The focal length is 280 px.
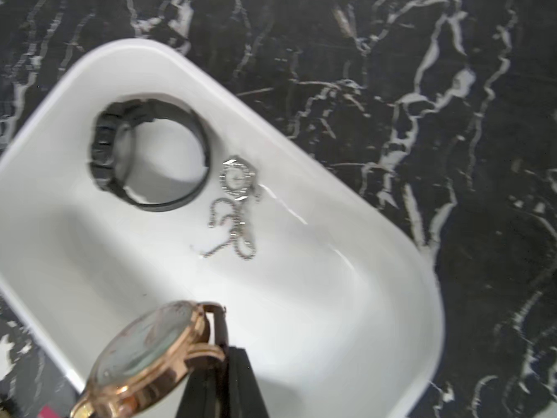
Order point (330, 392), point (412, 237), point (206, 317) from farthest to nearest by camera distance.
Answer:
point (412, 237) > point (330, 392) > point (206, 317)

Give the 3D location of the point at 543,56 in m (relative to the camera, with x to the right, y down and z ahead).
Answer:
(0.186, -0.103, 0.239)

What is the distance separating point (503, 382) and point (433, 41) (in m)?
0.226

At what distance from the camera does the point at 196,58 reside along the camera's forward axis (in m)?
0.227

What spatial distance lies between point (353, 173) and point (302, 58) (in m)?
0.096

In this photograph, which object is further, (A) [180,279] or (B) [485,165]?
(B) [485,165]

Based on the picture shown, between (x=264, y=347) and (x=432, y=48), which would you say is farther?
(x=432, y=48)

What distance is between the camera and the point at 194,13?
23.1cm

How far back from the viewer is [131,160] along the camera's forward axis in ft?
0.695

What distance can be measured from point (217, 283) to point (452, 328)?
161mm

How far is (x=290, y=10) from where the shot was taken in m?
0.235

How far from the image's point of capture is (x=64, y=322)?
0.153 metres

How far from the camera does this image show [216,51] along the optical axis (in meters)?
0.228

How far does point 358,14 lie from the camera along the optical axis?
0.237 meters

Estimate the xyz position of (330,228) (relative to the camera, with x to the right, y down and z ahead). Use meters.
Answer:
(0.034, 0.013, 0.207)

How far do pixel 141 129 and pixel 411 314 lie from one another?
219mm

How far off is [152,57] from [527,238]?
0.274 metres

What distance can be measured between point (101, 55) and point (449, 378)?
0.296 m

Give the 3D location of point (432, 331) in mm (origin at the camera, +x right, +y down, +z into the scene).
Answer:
(69, 53, 147)

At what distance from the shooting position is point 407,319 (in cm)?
15.8

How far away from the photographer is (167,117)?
0.205 meters

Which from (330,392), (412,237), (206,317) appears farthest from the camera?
(412,237)

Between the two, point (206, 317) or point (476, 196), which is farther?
point (476, 196)
